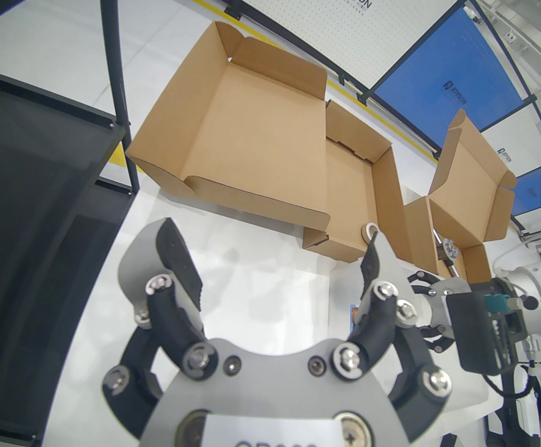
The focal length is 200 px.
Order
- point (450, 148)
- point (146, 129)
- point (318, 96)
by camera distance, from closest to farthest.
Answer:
point (146, 129) → point (318, 96) → point (450, 148)

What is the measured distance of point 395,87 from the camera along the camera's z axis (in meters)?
2.028

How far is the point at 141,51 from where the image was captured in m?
1.075

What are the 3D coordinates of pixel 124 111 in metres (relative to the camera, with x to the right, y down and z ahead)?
(-0.344, -0.259, 0.444)

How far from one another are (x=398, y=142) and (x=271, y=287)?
257.0cm

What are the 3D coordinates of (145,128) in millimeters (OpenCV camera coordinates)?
(-131, -97, 200)

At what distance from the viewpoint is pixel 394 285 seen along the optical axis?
87 millimetres

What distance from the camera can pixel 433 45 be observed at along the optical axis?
5.300 feet

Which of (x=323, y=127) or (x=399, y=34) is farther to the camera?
(x=399, y=34)

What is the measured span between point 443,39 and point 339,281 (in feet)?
8.106

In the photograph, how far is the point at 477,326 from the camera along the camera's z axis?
0.155 meters

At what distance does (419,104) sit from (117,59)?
2810 mm

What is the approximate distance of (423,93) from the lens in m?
2.025

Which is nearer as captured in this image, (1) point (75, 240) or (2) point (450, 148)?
(2) point (450, 148)

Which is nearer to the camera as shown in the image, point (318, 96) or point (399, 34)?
point (318, 96)

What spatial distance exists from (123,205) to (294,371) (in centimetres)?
87.6

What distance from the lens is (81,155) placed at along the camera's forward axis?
0.421 m

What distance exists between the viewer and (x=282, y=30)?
1699 mm

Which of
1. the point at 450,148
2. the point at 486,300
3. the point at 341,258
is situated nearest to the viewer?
the point at 486,300

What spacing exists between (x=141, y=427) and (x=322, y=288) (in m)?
0.309

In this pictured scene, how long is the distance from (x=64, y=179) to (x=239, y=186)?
409mm

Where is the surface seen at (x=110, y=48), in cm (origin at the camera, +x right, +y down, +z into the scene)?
(-28.3, -30.4, 32.1)

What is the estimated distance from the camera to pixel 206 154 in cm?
27.8
